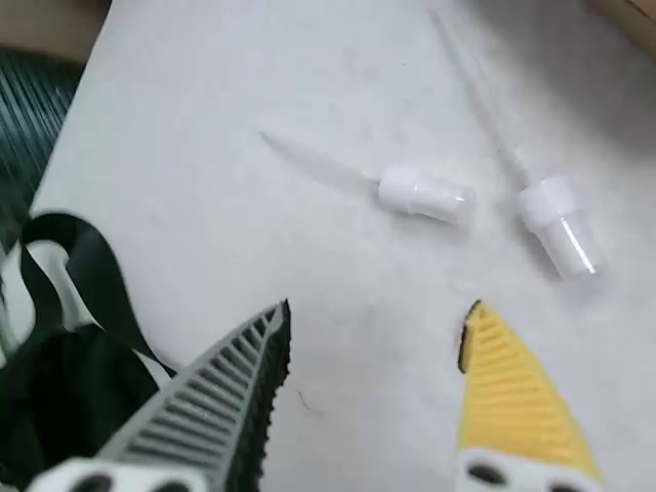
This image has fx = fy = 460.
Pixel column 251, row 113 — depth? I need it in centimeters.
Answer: 32.2
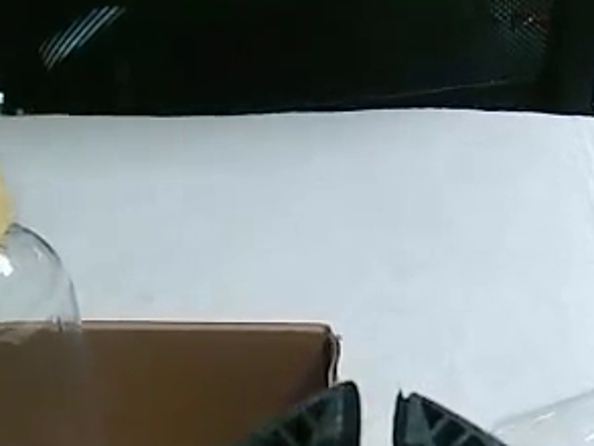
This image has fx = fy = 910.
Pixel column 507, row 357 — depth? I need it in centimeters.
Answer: 30.1
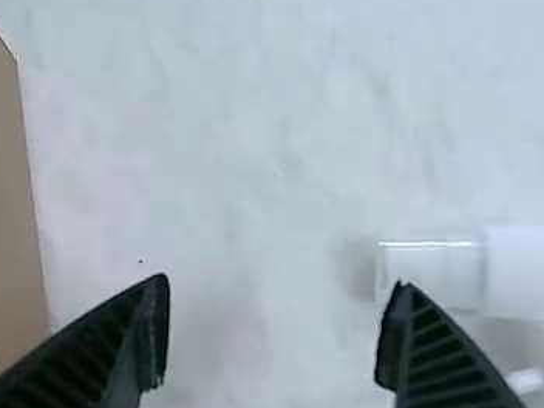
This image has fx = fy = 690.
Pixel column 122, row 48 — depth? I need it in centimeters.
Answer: 22.7
